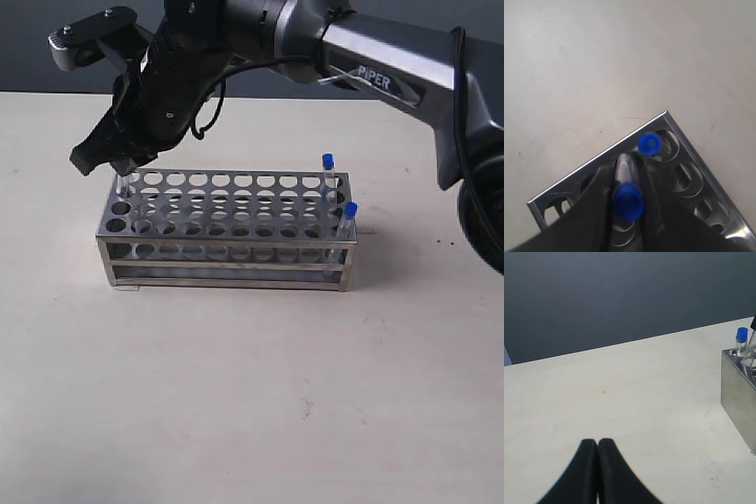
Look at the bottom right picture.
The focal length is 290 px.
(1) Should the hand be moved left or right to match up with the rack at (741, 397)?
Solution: Right.
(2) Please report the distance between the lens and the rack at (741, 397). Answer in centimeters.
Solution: Approx. 36.2 cm.
